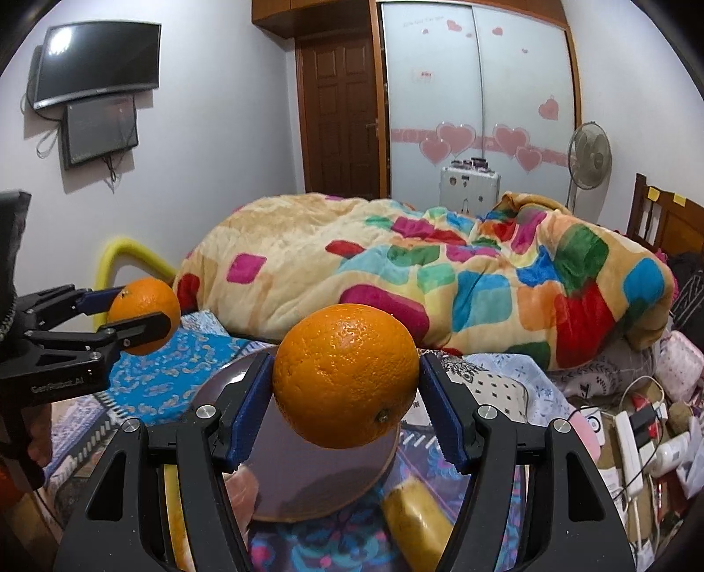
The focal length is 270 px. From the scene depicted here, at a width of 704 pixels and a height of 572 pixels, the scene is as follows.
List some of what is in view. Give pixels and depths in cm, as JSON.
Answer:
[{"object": "yellow banana", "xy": [418, 515], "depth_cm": 12.4}]

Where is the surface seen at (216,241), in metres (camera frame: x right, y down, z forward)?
(-0.359, -0.142, 0.701)

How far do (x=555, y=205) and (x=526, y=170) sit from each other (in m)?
1.113

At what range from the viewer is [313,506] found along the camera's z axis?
0.143 m

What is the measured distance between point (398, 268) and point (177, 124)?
1539 millimetres

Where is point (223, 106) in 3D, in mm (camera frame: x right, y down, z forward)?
(-854, -1311, 1457)

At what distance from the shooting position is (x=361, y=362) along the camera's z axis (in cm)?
9.0

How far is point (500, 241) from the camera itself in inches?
32.11

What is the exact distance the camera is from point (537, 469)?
0.051 meters

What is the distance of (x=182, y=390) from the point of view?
0.857ft

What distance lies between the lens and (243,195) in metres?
1.920

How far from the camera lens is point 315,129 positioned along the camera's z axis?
7.808 ft

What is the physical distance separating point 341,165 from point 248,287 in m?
2.323

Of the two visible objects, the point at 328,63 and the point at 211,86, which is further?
the point at 328,63

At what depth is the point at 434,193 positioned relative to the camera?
1.834m

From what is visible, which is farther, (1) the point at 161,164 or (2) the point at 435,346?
(1) the point at 161,164

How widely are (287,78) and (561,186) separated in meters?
2.707

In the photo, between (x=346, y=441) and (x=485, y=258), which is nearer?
(x=346, y=441)
